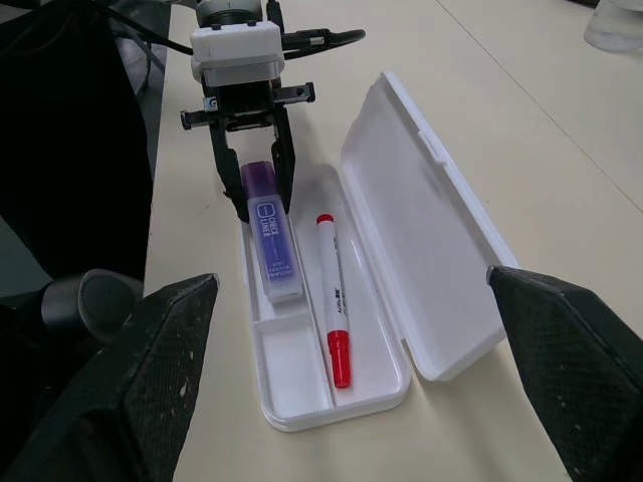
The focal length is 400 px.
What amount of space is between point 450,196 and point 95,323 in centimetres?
35.5

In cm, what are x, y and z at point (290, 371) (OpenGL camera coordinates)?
(-1.6, -7.5, -23.2)

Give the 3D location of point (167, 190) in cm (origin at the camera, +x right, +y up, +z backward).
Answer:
(-12.7, 4.4, -33.3)

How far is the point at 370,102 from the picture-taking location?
273 mm

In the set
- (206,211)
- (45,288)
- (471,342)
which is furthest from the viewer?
(45,288)

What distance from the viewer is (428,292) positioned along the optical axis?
22.3 centimetres

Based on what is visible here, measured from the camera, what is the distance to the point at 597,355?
2.47 inches

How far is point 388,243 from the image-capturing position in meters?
0.27

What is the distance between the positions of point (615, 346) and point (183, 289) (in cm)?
7.7

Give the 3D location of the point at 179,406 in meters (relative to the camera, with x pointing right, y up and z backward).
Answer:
(-0.026, -0.031, -0.075)

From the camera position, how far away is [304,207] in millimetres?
311

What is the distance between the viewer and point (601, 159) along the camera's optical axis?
0.34 metres

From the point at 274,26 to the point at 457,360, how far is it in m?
0.20

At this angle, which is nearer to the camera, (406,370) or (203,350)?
(203,350)

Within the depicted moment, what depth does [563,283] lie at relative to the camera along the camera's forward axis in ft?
0.26

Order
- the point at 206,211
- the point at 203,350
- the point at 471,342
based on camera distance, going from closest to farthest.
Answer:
the point at 203,350
the point at 471,342
the point at 206,211

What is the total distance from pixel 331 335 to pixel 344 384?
30 mm

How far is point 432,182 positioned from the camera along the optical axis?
21.1 centimetres

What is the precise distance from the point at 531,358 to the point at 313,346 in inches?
6.69

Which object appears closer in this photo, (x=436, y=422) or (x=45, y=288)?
(x=436, y=422)

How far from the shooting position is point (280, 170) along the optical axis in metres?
0.28

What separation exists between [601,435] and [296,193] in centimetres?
27.5
